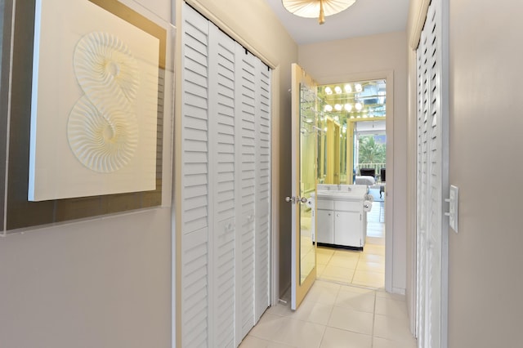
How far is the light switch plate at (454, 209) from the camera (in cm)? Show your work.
Edge pixels: (453, 185), (453, 230)
True span ≈ 14.0 cm
Apparent span = 230 - 185 = 45 px
Focal length ≈ 300 px
Distance from the camera = focal length × true span / apparent span = 300 × 14.0 / 45 = 93.3 cm
